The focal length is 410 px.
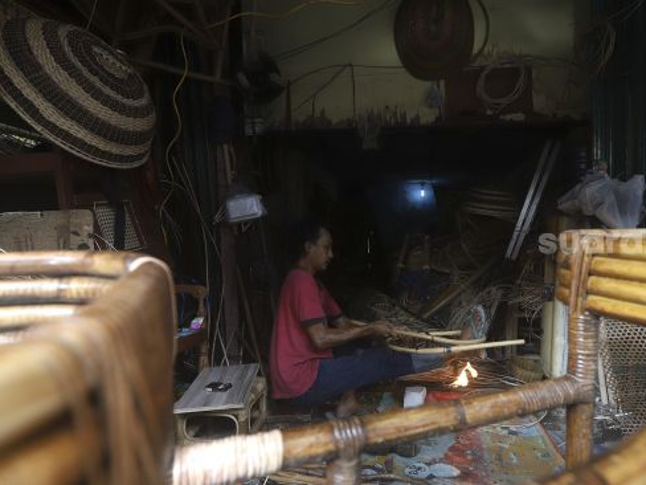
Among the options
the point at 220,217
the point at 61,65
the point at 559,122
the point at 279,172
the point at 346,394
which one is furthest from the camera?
the point at 279,172

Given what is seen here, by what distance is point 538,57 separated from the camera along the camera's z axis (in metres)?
4.63

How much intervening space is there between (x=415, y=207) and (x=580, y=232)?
374 inches

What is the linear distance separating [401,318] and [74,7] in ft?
14.5

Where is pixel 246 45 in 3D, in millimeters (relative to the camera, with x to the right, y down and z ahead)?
(-899, -2317, 4844)

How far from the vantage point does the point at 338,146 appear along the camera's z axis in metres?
7.01

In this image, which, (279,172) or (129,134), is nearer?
(129,134)

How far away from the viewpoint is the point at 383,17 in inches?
193

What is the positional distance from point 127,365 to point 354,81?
4.99m

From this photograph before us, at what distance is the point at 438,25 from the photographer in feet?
15.4

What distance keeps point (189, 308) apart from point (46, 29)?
203 cm

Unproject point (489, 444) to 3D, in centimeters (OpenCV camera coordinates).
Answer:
(115, 140, 286)

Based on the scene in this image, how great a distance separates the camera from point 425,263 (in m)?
6.02

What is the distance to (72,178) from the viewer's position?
250 centimetres

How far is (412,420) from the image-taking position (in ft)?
3.00

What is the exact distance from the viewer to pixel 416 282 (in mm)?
5871

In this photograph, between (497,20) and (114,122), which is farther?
(497,20)

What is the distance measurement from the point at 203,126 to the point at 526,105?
357 cm

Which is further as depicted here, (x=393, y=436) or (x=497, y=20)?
(x=497, y=20)

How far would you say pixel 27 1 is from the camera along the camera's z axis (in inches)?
117

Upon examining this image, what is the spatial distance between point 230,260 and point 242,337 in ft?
2.62

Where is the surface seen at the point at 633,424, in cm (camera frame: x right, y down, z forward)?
(216, 127, 288)

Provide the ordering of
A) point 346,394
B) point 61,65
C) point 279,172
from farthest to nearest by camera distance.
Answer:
point 279,172, point 346,394, point 61,65
